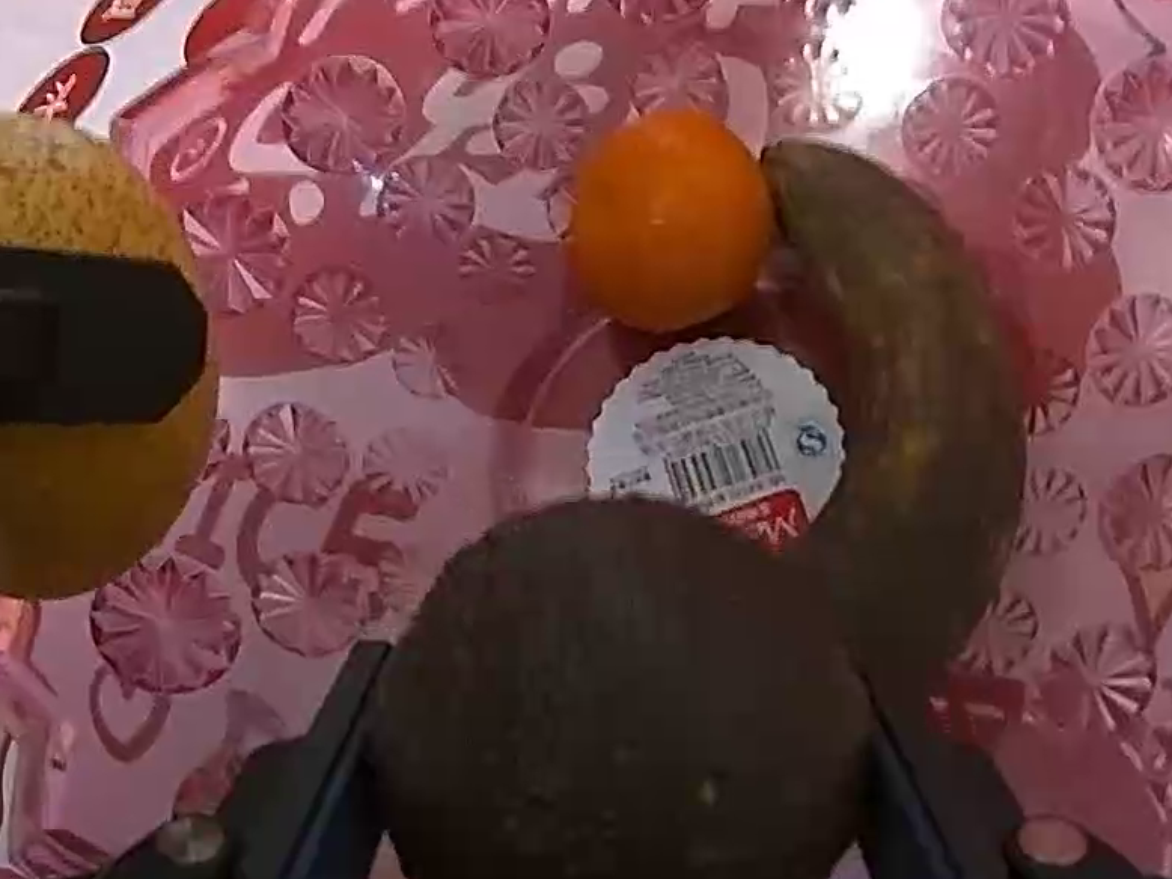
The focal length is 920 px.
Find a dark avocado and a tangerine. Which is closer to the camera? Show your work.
Dark avocado: at (616, 747), depth ≈ 7.8 cm
Tangerine: at (668, 235), depth ≈ 17.9 cm
Depths: 7.8 < 17.9
Closer: dark avocado
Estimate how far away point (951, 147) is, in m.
0.19
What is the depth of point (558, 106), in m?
0.22
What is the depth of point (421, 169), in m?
0.21
